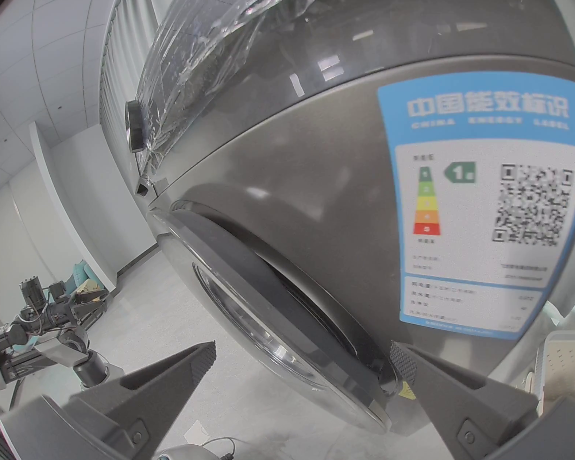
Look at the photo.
Quick one: depth of pixel (353,208)? Don't use digits.
seven centimetres
Say the depth of pixel (351,189). Don't use digits.
seven centimetres
From this vantage point, how far off is pixel (298,267)? Don't use digits.
twelve centimetres
How far away from the viewer does pixel (272,401) sit? Don't use digits.
fifty-two centimetres
Looking at this photo, what's the depth of pixel (137,240)? Don't use digits.
two hundred seventy centimetres
Pixel (192,340) from pixel (282,394), distance? Don't use digits.
sixty-seven centimetres
At what distance from the camera does pixel (282,394) appear? Don't use digits.
fifty-three centimetres
depth from camera for pixel (192,340)
Don't use digits.
ninety-three centimetres
